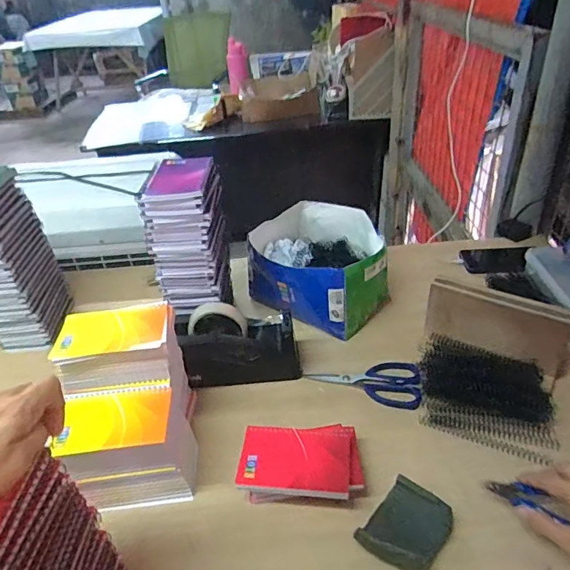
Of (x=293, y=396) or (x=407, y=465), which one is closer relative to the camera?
(x=407, y=465)

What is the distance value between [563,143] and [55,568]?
1128 millimetres

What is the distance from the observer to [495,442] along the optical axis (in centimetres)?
61.4

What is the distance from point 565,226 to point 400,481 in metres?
0.836

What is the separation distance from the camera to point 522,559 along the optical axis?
1.646ft

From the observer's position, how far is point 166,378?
0.584m

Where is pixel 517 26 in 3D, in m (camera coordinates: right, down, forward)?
(0.526, -0.583, 1.040)

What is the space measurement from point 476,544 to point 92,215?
3.134 ft

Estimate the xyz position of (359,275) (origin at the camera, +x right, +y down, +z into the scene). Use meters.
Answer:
(0.123, -0.016, 0.762)

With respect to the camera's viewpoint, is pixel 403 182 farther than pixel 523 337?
Yes

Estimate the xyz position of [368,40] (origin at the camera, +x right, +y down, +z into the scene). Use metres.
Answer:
(0.379, -1.106, 2.088)

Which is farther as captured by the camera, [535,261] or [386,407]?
[535,261]

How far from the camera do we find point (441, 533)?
50.7 cm

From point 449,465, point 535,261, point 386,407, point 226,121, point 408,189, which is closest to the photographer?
point 449,465

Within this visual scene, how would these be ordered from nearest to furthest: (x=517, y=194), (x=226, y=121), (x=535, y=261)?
(x=535, y=261) → (x=517, y=194) → (x=226, y=121)

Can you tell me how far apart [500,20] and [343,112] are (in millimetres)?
1364

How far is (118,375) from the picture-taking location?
1.909ft

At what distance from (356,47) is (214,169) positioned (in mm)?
1779

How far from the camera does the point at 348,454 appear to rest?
22.30 inches

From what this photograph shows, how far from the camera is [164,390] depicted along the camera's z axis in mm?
573

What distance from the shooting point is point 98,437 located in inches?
20.50

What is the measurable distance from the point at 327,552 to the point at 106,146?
2.402 m

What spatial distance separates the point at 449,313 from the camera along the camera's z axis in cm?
74.1
